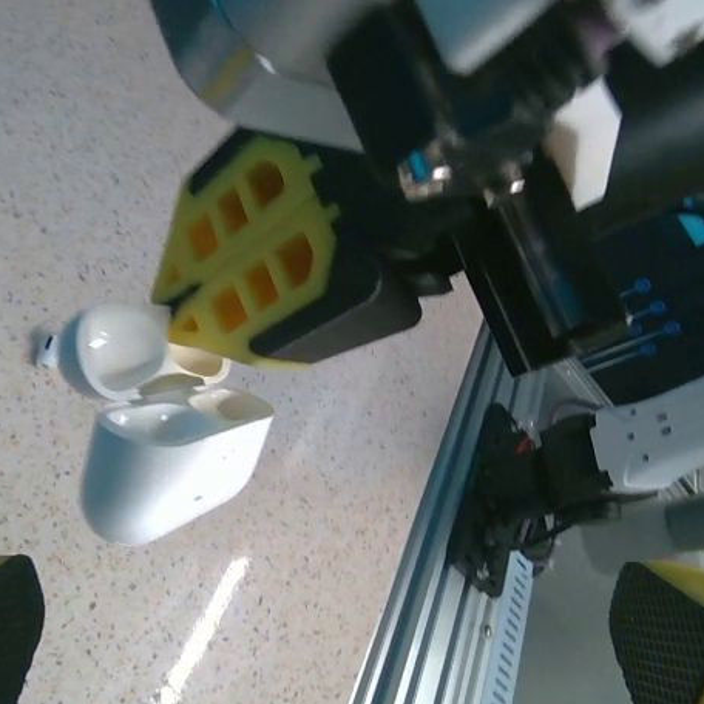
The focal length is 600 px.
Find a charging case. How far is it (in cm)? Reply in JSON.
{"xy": [178, 440], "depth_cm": 13.0}
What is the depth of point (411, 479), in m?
0.526
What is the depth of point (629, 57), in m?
0.110
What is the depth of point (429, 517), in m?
0.524
